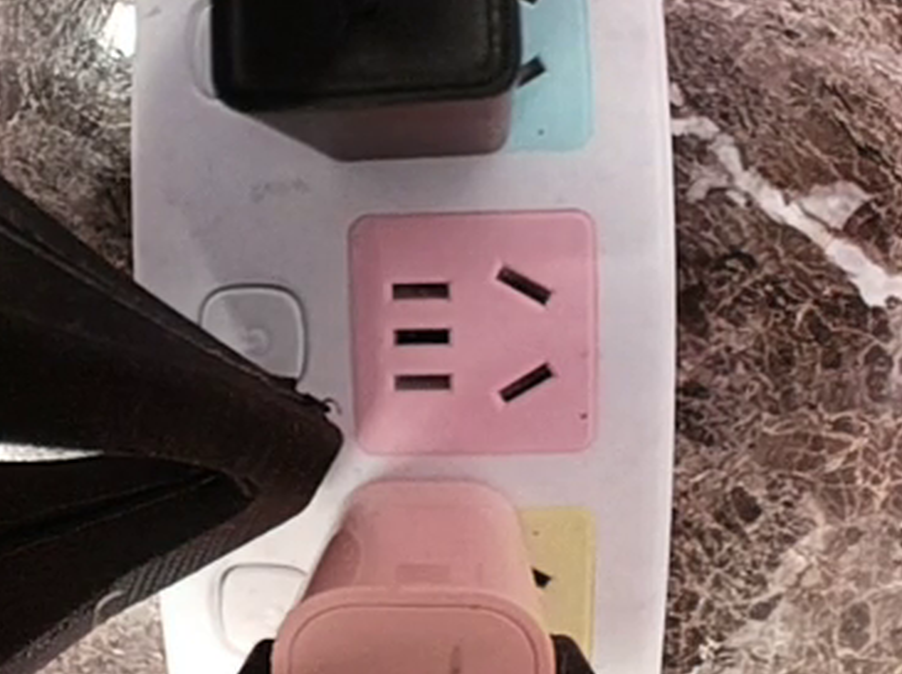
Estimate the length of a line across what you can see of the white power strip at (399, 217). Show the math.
Actual size ~ 7.6 cm
Edge pixels: (134, 217), (670, 217)
Size in the image = 670 - 134 = 536 px
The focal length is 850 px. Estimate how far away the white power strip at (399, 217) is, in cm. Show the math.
Distance = focal length * actual size / size in the image = 850 * 7.6 / 536 = 12.1 cm
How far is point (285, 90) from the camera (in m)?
0.07
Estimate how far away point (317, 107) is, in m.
0.07
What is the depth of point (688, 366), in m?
0.14
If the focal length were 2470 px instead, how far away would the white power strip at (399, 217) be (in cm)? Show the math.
Distance = focal length * actual size / size in the image = 2470 * 7.6 / 536 = 35.0 cm
